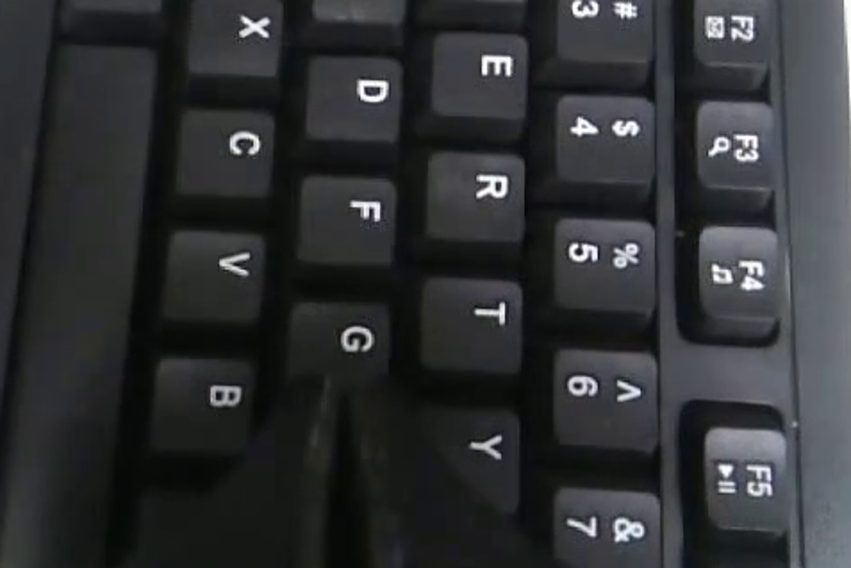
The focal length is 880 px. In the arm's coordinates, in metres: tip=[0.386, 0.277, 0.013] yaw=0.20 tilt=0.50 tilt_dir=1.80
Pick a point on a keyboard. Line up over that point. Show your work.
Keyboard: pixel (471, 122)
Spot straight below the gripper: (342, 479)
Error right in the image ≈ 0.019 m
Error up in the image ≈ 0.053 m
Image right, in the arm's axes = (cos(yaw), sin(yaw)) = (cos(0.20), sin(0.20)) = (0.980, 0.199)
Image up, in the arm's axes = (-sin(yaw), cos(yaw)) = (-0.199, 0.980)
Move = error right × image right + error up × image up = 0.019 × (0.980, 0.199) + 0.053 × (-0.199, 0.980) = (0.008, 0.056) m
New position = tip + move = (0.386, 0.277) + (0.008, 0.056) = (0.394, 0.333) m
Length of the move = √(0.008² + 0.056²) = 0.057 m
Lined up before the move (within 0.02 m)? 0.057 ≥ 0.02, so no
